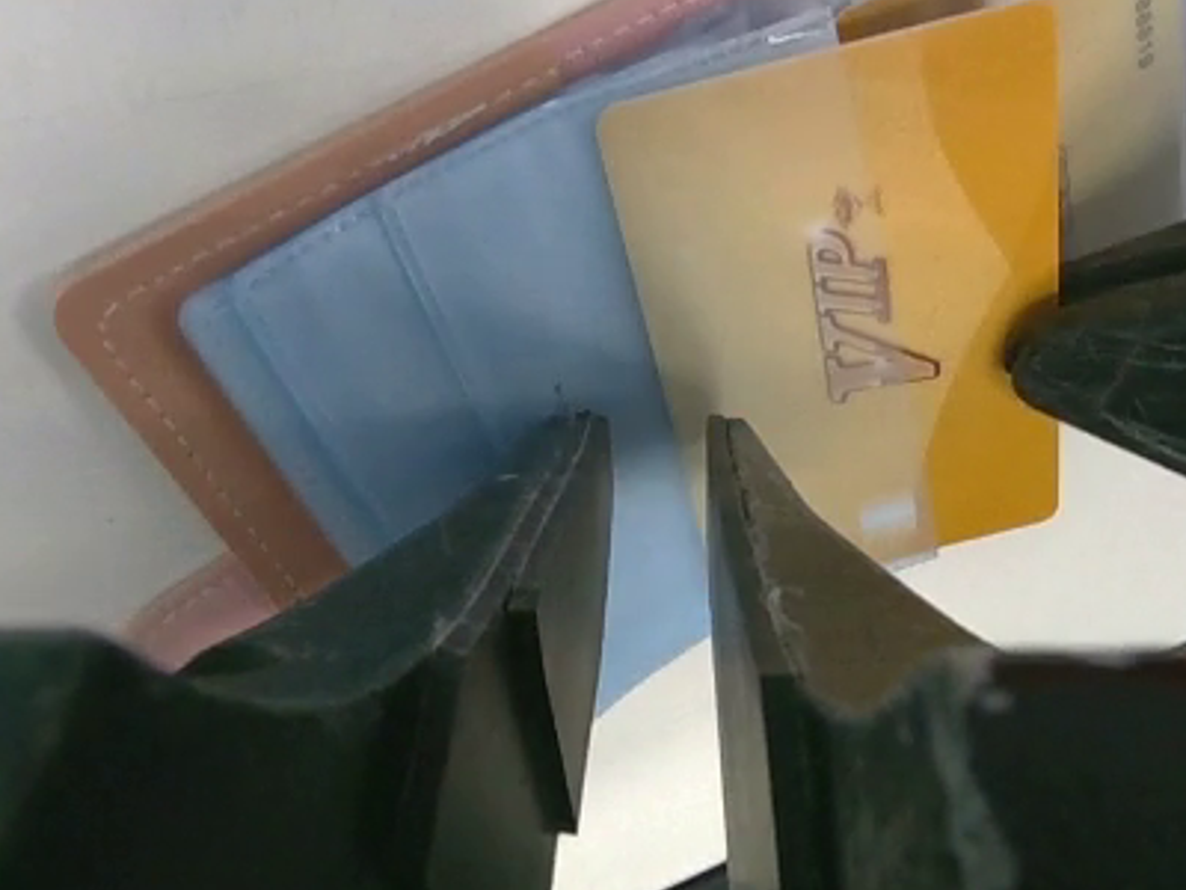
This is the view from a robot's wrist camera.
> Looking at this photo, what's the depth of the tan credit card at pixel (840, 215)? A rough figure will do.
~14 centimeters
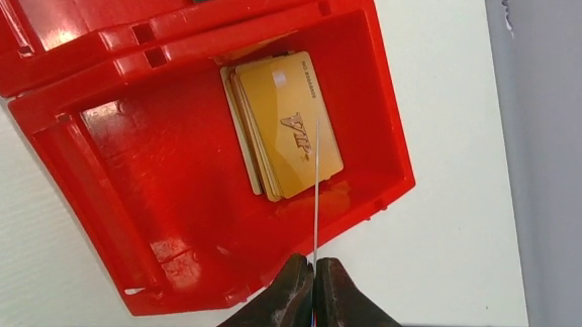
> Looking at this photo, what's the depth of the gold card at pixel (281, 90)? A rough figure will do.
~25 centimeters
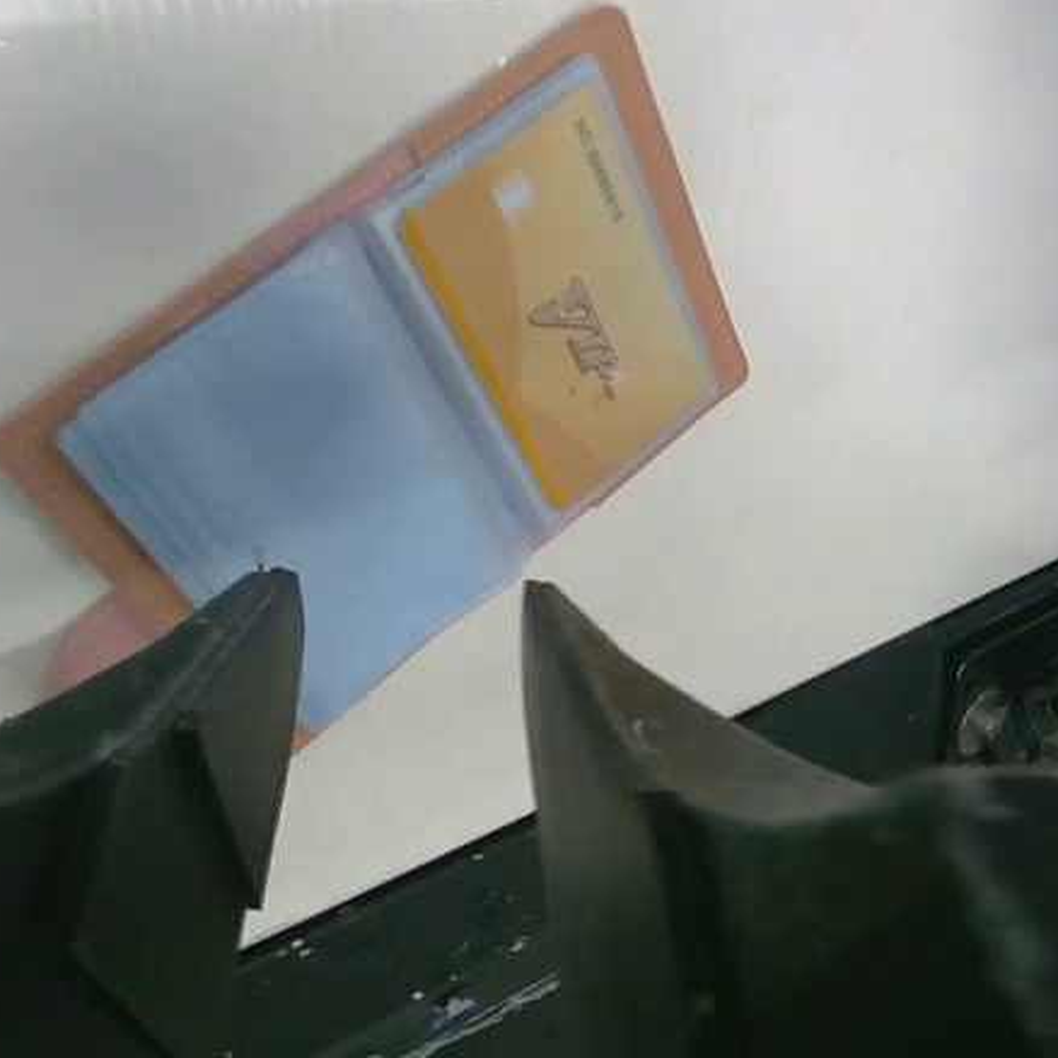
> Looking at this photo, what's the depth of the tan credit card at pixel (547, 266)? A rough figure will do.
~21 centimeters
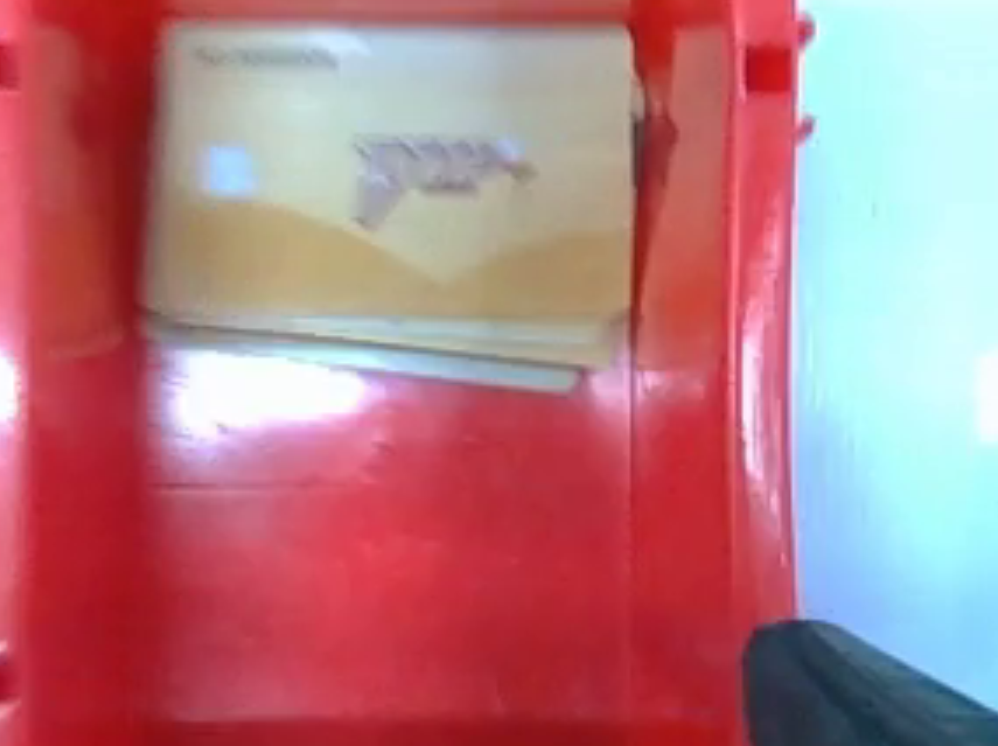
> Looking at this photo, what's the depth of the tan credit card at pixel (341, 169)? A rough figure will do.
~26 centimeters
